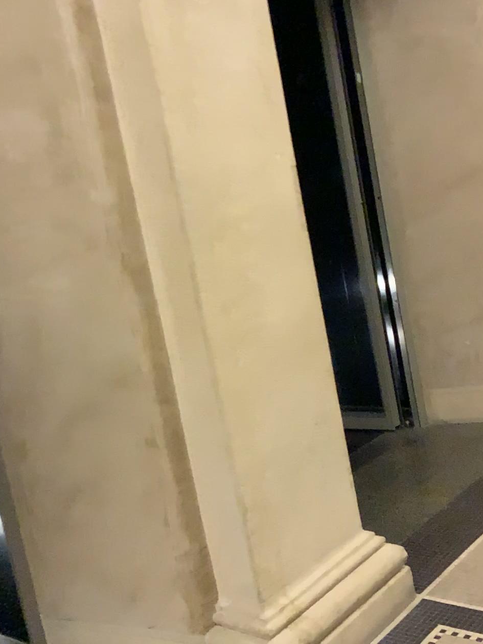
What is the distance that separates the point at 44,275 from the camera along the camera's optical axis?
2.34m

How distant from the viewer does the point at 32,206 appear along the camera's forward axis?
2304 mm

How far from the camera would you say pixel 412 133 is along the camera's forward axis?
4228 mm

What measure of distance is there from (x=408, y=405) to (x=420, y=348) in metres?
0.35

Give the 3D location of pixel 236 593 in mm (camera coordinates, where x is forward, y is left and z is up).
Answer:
(2381, 16, -786)

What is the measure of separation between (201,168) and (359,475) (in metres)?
2.27

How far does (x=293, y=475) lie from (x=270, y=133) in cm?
104

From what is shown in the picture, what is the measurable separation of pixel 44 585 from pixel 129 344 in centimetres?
91

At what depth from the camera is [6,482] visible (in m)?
2.59

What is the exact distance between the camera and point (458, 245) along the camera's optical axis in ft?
14.0

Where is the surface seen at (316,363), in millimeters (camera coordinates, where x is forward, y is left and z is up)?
(2557, -234, -129)

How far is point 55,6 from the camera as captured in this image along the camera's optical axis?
2.14 metres

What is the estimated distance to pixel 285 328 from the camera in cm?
247

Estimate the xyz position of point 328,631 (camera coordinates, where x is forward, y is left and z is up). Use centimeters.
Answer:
(242, -25, -91)

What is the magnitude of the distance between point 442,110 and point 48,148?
8.27ft

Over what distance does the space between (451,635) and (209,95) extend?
1739 mm

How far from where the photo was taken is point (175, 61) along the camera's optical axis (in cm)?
219

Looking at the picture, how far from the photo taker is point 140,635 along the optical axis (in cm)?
250
